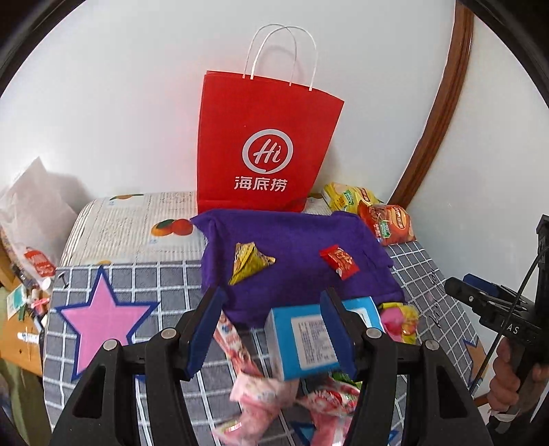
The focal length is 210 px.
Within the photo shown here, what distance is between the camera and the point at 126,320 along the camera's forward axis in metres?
0.230

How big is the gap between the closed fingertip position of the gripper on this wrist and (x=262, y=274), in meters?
0.211

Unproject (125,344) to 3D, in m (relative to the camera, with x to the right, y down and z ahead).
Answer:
(-0.195, 0.141, 0.206)

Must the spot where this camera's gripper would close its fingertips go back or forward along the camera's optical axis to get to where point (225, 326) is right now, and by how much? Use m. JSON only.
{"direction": "forward", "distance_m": 0.093}

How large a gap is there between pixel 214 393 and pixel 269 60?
545mm

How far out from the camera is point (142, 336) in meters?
0.223

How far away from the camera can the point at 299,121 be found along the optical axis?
11.60 inches

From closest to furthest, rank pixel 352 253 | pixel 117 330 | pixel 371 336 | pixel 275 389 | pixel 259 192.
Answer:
1. pixel 371 336
2. pixel 275 389
3. pixel 117 330
4. pixel 259 192
5. pixel 352 253

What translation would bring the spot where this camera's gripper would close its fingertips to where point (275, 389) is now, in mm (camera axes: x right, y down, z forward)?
(5, 132, 59)

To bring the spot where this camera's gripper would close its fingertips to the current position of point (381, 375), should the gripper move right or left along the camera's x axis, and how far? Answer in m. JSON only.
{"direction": "right", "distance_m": 0.036}

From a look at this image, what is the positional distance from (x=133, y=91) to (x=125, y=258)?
31.1 centimetres

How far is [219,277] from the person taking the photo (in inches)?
11.35

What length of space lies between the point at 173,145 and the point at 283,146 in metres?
0.234

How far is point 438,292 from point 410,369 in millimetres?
513

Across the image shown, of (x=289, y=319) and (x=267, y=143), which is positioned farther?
(x=267, y=143)

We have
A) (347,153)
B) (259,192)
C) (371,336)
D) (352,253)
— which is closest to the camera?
(371,336)

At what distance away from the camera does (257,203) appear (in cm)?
40.4

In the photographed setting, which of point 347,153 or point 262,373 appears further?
point 347,153

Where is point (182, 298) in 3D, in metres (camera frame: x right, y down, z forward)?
(-0.128, 0.087, 0.280)

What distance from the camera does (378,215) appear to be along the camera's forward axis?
1.495ft

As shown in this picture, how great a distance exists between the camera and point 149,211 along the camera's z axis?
38.8 centimetres

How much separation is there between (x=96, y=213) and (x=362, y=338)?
0.505 m

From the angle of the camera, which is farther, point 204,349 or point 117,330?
point 117,330

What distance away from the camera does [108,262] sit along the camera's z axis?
276mm

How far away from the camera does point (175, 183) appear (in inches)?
17.15

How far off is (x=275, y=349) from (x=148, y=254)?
255 mm

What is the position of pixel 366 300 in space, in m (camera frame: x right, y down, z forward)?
(0.140, 0.090, 0.277)
